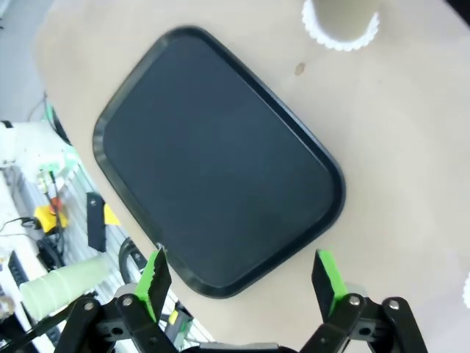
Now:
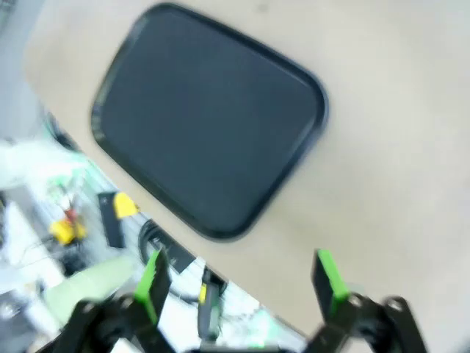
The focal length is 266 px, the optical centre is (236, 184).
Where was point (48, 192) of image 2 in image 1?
[38, 177]
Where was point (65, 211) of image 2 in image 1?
[51, 199]
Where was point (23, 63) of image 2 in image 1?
[35, 38]
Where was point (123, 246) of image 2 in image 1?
[104, 249]
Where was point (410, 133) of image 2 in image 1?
[409, 239]
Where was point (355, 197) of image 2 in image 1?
hidden
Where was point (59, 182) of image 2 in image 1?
[50, 169]
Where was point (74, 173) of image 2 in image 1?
[66, 164]
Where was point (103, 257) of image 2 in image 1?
[81, 253]
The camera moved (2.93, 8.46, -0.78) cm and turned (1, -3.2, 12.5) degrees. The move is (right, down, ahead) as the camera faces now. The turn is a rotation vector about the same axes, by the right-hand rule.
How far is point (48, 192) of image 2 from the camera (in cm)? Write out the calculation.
Match in image 1: (38, 177)
Lens distortion: too large to triangulate
Depth ~ 62.7 cm
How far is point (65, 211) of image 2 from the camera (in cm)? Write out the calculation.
Match in image 1: (51, 199)
Lens distortion: too large to triangulate
Depth ~ 65.5 cm
